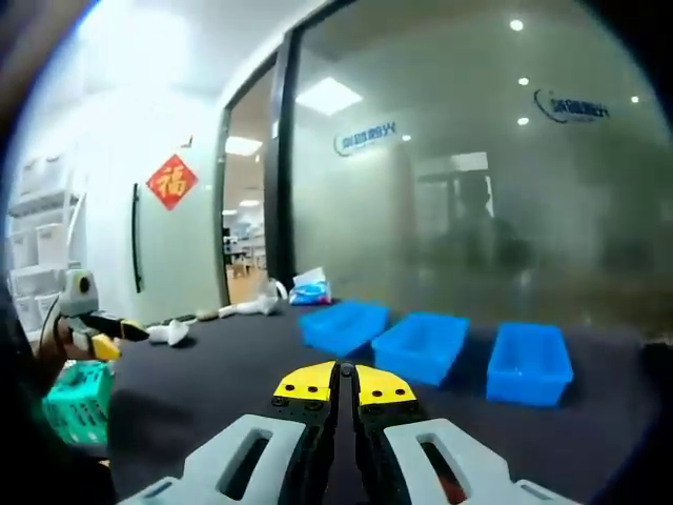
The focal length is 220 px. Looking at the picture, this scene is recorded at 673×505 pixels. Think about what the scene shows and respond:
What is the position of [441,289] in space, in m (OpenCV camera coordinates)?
(0.236, 0.077, 0.523)

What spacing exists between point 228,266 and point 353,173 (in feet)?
4.534

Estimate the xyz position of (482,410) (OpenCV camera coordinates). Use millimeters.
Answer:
(164, 185, 188)

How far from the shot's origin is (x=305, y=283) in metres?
0.719

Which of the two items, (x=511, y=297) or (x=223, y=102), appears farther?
(x=223, y=102)

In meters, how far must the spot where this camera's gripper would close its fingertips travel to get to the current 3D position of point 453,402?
0.201

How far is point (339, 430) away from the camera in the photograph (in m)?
0.196

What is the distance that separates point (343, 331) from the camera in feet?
1.219

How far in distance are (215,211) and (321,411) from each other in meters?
1.815

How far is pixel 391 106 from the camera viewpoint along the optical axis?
539mm

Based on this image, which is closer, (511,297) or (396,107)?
(511,297)

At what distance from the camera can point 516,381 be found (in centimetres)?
17.8

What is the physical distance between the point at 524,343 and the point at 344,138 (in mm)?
748

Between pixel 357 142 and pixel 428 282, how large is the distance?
0.475m

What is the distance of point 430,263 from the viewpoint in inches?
21.13

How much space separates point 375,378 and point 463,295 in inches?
18.94

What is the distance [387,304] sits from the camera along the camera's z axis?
636mm

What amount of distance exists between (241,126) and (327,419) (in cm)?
185.1

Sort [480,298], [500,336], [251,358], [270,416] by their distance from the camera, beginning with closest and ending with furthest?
[270,416], [500,336], [251,358], [480,298]

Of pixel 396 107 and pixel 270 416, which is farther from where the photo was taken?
pixel 396 107

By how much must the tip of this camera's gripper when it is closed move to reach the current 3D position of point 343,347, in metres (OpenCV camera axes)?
(-0.018, 0.099, 0.241)

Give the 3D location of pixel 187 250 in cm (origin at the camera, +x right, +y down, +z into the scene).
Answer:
(-119.7, -6.4, 136.0)

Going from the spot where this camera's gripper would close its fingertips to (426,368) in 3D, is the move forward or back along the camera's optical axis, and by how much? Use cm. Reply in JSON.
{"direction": "forward", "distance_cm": 13.6}

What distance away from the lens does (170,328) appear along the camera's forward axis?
366 millimetres

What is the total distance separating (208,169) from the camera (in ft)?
4.664

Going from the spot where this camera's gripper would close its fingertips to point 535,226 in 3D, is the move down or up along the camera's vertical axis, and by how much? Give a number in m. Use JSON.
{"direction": "up", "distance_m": 0.126}

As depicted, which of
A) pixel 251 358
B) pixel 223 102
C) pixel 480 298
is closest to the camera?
pixel 251 358
